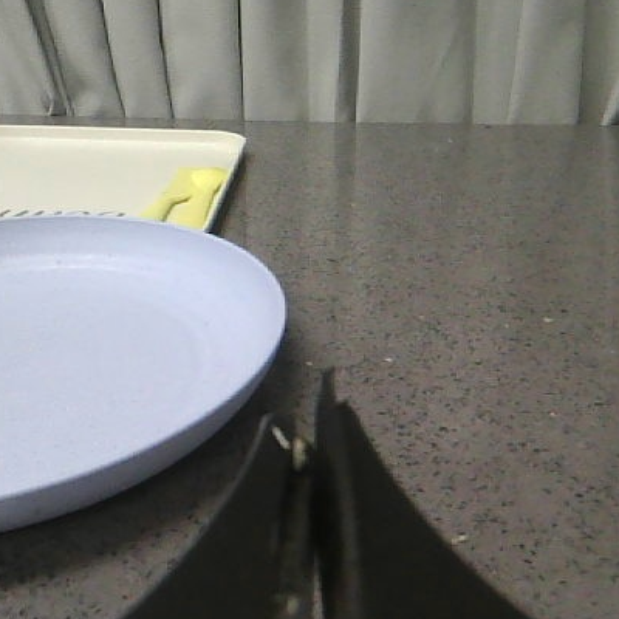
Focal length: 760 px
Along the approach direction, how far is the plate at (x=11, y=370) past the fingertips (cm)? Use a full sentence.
The plate at (x=11, y=370) lies ahead of the gripper tips, along the gripper axis, by 18.3 centimetres.

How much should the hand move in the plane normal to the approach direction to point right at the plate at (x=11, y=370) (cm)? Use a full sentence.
The sideways and vertical offset from the gripper's axis to the plate at (x=11, y=370) is 12.3 centimetres to the left and 8.4 centimetres down.

